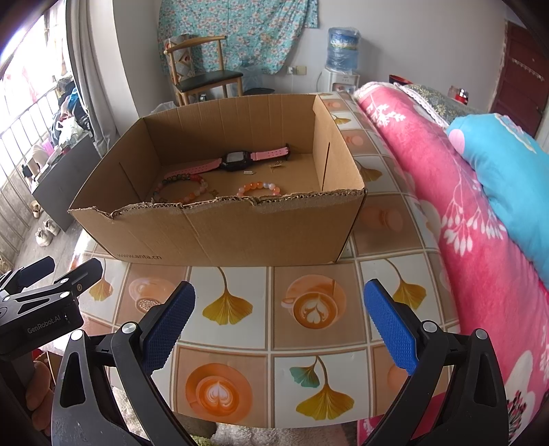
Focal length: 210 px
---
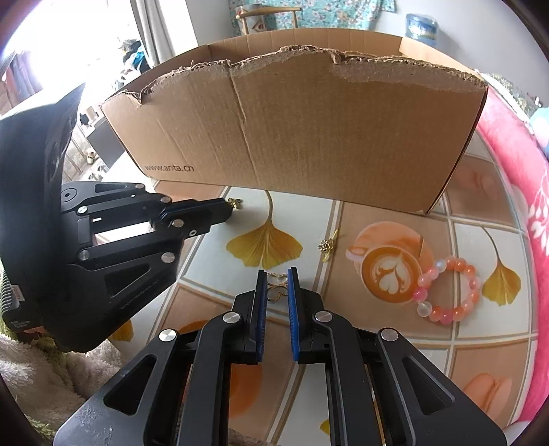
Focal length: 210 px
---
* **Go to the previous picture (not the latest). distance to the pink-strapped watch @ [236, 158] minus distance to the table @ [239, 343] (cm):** 14.6
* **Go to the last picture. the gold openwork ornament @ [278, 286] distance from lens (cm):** 12.9
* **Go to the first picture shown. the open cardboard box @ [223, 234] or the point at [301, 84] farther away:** point at [301, 84]
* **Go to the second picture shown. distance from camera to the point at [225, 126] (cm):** 12.6
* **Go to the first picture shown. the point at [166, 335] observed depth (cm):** 7.1
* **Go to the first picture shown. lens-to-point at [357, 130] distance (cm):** 40.1
